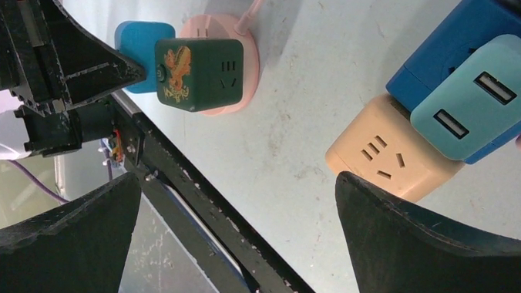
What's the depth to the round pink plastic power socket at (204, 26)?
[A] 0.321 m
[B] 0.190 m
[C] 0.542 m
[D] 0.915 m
[A]
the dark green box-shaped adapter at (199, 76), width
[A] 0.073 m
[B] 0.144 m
[A]
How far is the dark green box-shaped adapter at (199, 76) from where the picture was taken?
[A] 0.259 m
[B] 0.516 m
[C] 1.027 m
[A]
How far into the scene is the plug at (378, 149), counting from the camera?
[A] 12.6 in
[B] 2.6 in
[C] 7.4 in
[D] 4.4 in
[C]
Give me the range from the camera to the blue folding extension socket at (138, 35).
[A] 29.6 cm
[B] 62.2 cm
[A]
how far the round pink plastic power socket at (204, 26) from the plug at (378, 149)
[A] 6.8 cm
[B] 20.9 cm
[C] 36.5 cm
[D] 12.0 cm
[B]
